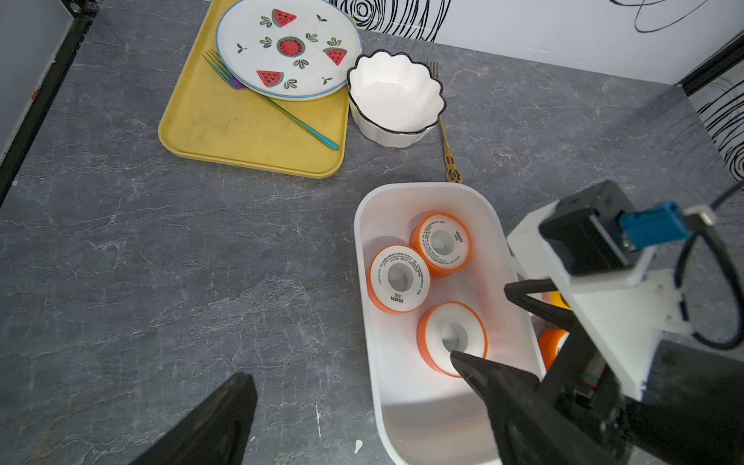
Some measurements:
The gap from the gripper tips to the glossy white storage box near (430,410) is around 22.0cm.
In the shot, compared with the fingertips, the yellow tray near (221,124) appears higher.
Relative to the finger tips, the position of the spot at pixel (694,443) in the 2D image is lower.
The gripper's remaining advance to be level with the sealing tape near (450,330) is 15.6cm.
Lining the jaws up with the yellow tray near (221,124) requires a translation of 19.3cm left and 5.4cm up.
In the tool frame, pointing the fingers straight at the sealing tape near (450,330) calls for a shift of 9.3cm right and 13.6cm down.
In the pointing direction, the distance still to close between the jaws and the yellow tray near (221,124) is 30.1cm.
